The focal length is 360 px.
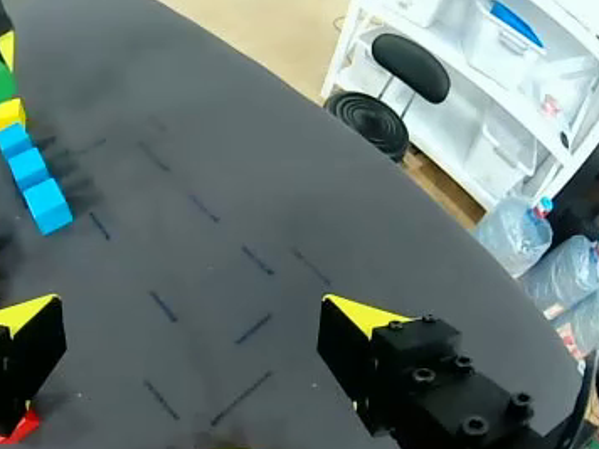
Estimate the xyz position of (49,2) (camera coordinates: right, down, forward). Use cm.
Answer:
(-42.9, -40.0, 42.7)

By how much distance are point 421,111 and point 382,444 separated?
5.332 feet

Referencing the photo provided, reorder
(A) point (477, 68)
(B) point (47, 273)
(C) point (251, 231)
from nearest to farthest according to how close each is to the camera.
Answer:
(B) point (47, 273) → (C) point (251, 231) → (A) point (477, 68)

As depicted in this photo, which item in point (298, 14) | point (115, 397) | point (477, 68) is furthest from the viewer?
point (298, 14)

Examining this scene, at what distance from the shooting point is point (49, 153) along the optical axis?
280 mm

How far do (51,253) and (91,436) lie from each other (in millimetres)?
151

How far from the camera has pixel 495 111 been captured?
142.2cm

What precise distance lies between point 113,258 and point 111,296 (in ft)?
0.111

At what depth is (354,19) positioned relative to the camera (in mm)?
1330

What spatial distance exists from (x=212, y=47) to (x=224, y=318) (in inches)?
14.93

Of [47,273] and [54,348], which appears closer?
[54,348]

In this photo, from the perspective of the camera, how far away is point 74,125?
0.308 meters

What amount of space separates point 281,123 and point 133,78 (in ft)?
0.624

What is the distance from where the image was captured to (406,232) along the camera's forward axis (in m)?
0.361

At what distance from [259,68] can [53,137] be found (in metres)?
0.283

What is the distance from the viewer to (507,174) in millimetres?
1310

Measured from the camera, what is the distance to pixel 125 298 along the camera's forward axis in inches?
9.44

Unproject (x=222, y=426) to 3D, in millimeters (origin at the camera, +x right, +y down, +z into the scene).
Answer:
(-43, 142, 216)

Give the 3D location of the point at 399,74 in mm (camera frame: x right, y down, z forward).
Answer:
(359, -477, 1088)

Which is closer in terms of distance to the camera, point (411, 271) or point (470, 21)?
point (411, 271)

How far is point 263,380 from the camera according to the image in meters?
0.243

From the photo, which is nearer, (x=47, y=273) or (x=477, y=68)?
(x=47, y=273)

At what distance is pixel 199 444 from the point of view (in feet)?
0.668
